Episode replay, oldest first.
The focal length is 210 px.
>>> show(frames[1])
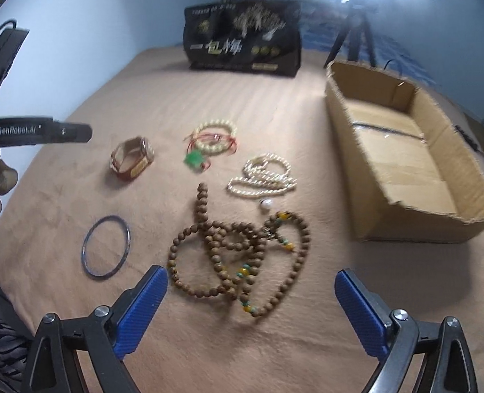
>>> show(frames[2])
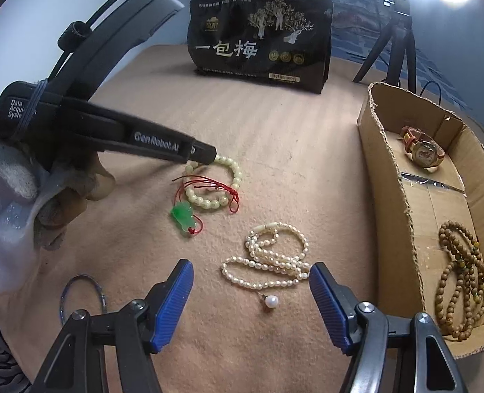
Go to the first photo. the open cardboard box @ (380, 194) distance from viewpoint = 12 cm.
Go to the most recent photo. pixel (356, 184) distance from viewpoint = 18 cm.
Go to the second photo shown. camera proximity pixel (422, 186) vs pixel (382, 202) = Pixel (382, 202).
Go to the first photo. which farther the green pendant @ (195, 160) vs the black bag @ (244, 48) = The black bag.
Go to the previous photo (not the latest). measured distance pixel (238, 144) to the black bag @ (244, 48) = 24 cm.
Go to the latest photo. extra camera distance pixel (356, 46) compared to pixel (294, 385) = 42 cm.
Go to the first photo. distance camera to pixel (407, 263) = 15 cm.
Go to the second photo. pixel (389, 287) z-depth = 10 cm.
